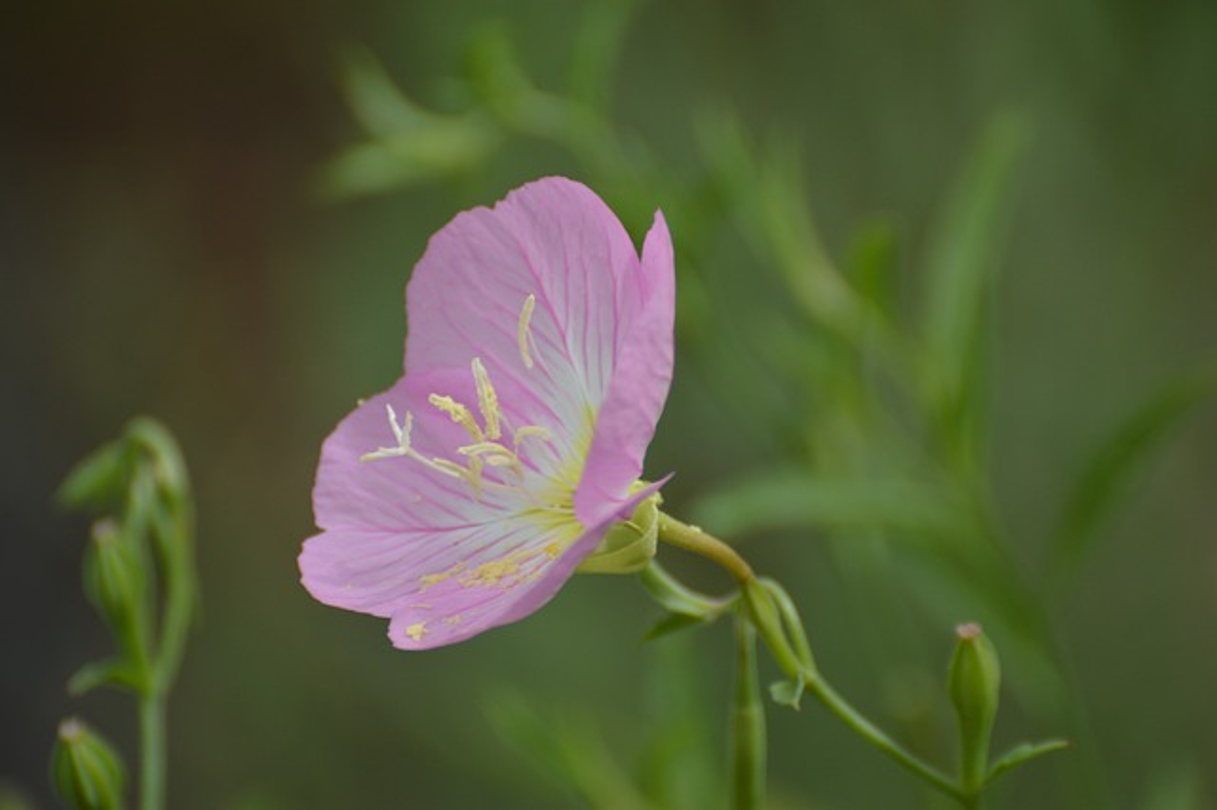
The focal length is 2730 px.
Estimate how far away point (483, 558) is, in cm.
26.6
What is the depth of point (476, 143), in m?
0.370
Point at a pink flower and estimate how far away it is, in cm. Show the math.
Pixel: (499, 421)
Opposite edges: (388, 630), (609, 212)
Size in pixels = sqrt((609 - 388)^2 + (630 - 212)^2) = 473 px
Real size: about 4.6 cm
Distance from the camera = focal length * real size / size in pixels = 2730 * 4.6 / 473 = 26.5 cm
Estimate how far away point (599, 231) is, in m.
0.257
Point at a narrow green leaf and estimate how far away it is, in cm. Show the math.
Pixel: (965, 278)
Opposite edges: (949, 442), (995, 118)
Size in pixels = sqrt((995 - 949)^2 + (442 - 118)^2) = 327 px
Real size: about 4.1 cm
Distance from the camera = focal length * real size / size in pixels = 2730 * 4.1 / 327 = 34.2 cm
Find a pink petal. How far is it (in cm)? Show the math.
Pixel: (445, 575)
Opposite edges: (305, 586), (651, 491)
Size in pixels = sqrt((651 - 305)^2 + (586 - 491)^2) = 359 px
Real size: about 3.4 cm
Distance from the camera = focal length * real size / size in pixels = 2730 * 3.4 / 359 = 25.9 cm
